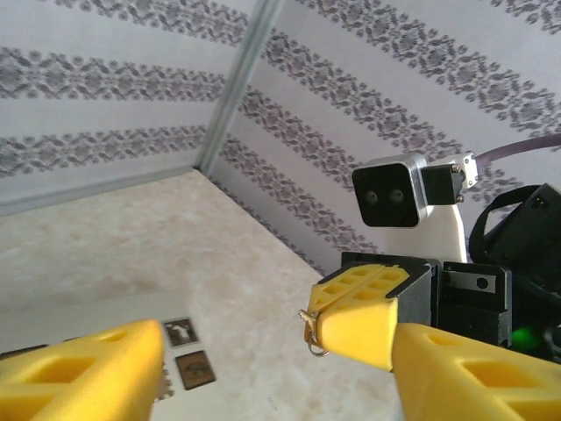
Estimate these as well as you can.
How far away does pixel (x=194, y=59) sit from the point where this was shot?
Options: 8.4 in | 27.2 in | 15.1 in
27.2 in
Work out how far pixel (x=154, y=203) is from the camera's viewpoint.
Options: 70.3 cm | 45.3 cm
70.3 cm
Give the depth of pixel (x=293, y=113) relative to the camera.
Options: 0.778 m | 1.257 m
0.778 m
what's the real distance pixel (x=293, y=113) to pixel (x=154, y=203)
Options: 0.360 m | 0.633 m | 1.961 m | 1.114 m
0.360 m
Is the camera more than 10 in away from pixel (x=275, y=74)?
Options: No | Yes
Yes
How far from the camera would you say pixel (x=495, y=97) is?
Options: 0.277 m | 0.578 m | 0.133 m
0.578 m
